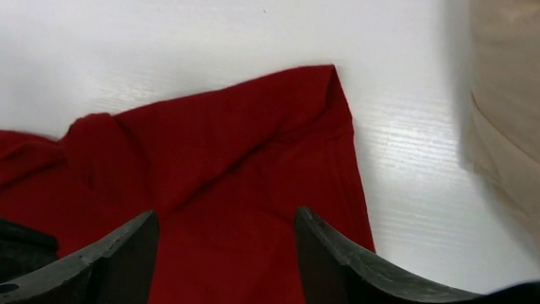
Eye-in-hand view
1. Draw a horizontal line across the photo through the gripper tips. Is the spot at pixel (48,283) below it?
Yes.
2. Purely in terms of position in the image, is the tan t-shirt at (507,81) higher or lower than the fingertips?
The tan t-shirt at (507,81) is higher in the image.
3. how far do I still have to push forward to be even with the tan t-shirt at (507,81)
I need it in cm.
7.3 cm ahead.
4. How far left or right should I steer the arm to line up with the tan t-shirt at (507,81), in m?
From here, 0.142 m right.
